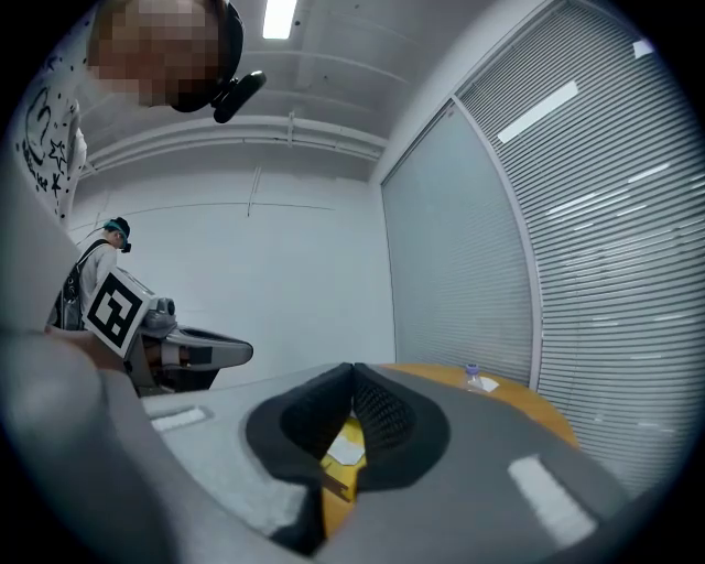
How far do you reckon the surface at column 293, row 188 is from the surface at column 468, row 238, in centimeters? 175.3 centimeters
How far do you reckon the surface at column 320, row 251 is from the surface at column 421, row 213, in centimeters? 99.2 centimeters
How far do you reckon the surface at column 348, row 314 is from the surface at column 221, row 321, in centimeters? 116.6 centimeters
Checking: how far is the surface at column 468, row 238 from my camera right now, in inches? 31.6 inches
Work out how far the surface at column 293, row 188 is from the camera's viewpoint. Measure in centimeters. 165.8 centimeters
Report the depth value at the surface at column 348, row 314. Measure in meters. 1.587 meters
